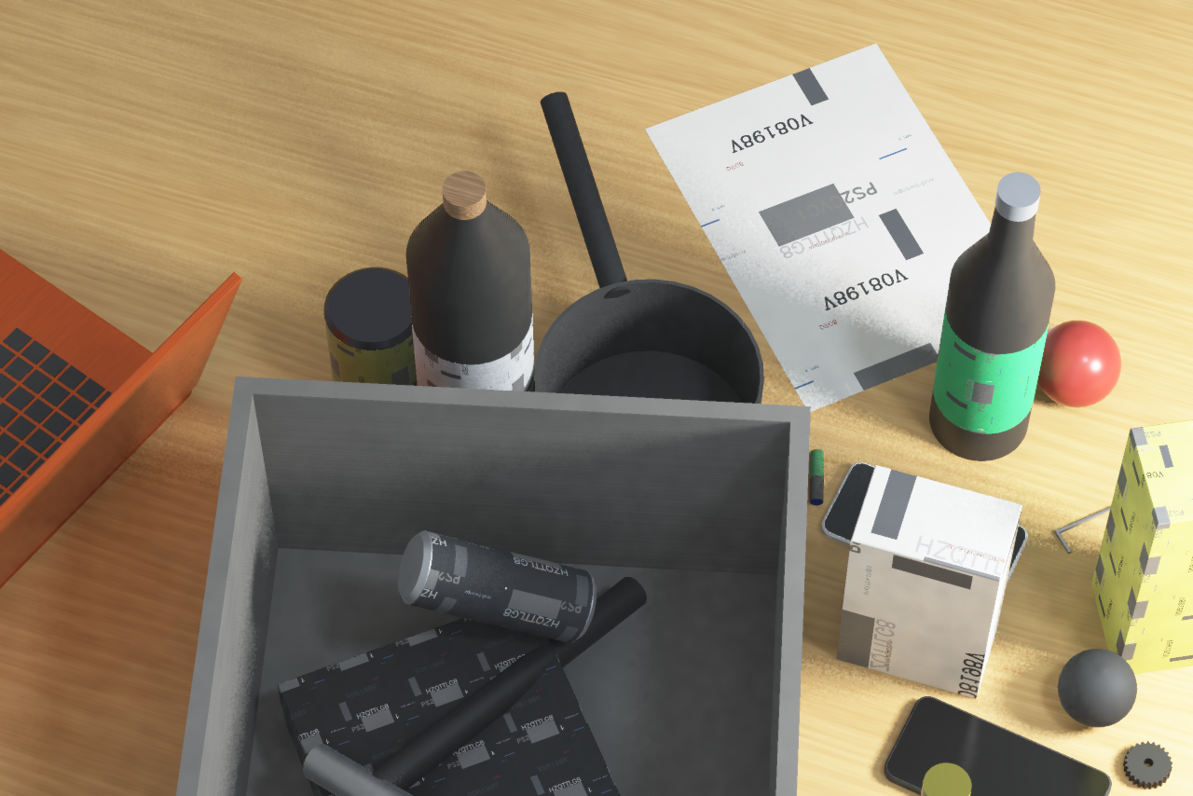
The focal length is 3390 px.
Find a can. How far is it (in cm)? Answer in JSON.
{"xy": [371, 328], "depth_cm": 251.2}
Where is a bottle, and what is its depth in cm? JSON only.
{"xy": [994, 332], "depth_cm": 242.8}
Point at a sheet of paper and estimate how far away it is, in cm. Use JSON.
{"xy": [829, 218], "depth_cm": 269.8}
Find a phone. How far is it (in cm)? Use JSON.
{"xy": [985, 757], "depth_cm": 243.7}
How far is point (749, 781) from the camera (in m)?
2.433
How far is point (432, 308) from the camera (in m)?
2.393
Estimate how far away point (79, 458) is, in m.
2.386
